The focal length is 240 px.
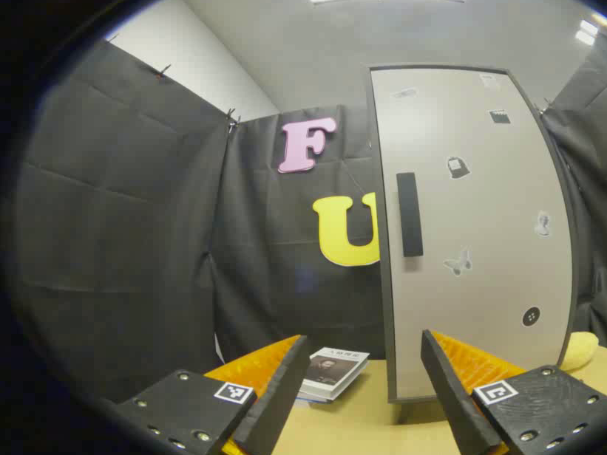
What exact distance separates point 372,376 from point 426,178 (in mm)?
730

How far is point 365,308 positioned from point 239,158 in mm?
1035

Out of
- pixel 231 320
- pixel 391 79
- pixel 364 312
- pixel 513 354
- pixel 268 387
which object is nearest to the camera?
pixel 268 387

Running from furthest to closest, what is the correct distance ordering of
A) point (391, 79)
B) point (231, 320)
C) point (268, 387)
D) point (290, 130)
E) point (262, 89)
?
1. point (262, 89)
2. point (290, 130)
3. point (231, 320)
4. point (391, 79)
5. point (268, 387)

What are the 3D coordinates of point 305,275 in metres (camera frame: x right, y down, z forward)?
(0.004, 0.227, 0.963)

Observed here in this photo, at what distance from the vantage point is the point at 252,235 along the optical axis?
1.065m

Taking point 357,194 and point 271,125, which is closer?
point 357,194

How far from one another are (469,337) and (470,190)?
11.44 inches

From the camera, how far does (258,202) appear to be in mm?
1112

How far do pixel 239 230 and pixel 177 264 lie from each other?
0.342 metres

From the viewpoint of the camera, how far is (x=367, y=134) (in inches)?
41.08

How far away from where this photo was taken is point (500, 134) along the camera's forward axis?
293 millimetres

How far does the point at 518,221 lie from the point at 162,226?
44.15 inches

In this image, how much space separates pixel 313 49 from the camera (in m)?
1.657

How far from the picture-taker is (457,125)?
1.116 ft

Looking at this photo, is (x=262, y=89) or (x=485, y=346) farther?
(x=262, y=89)

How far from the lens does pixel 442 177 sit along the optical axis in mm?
341

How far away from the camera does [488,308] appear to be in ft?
0.901

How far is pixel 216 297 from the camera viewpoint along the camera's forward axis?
3.414 ft

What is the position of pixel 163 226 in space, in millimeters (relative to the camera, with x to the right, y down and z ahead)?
(-599, -2, 872)

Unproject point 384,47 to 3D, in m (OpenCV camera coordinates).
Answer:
(0.589, -1.915, 1.489)

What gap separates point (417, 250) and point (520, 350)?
311mm

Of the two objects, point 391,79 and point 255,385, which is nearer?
point 255,385
